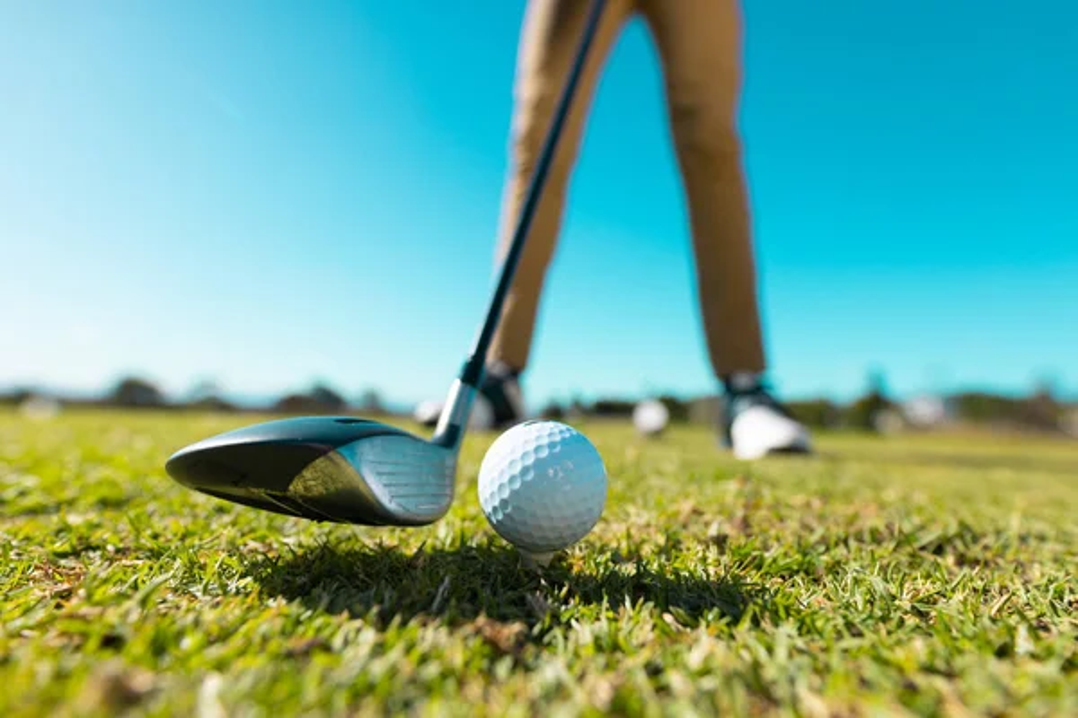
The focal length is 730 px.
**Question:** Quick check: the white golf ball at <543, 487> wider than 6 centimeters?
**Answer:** No.

